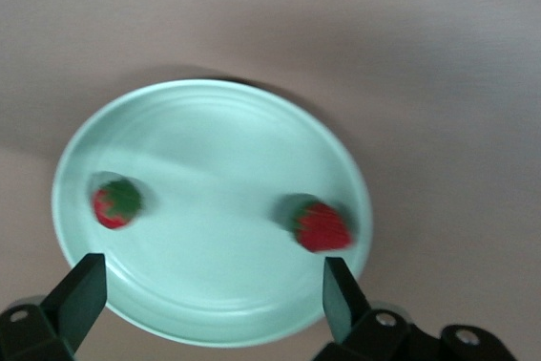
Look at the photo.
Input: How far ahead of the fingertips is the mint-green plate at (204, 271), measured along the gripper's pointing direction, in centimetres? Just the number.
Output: 10.3
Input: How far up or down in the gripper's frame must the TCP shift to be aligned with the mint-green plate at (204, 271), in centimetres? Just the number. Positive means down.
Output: 4.5
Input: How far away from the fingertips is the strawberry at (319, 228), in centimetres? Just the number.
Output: 8.7
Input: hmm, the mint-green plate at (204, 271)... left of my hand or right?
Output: left
